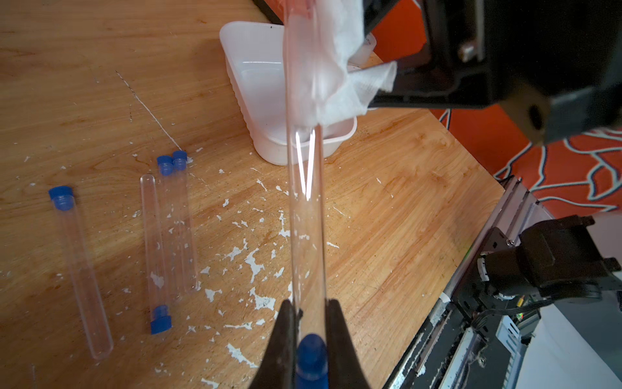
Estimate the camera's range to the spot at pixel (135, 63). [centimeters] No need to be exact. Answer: 33
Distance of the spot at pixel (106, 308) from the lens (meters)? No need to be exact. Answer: 0.20
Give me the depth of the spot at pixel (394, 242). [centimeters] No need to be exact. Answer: 34
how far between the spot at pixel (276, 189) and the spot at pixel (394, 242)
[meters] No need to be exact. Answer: 0.20
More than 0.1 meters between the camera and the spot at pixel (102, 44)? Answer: yes
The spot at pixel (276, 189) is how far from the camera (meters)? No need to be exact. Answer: 0.31
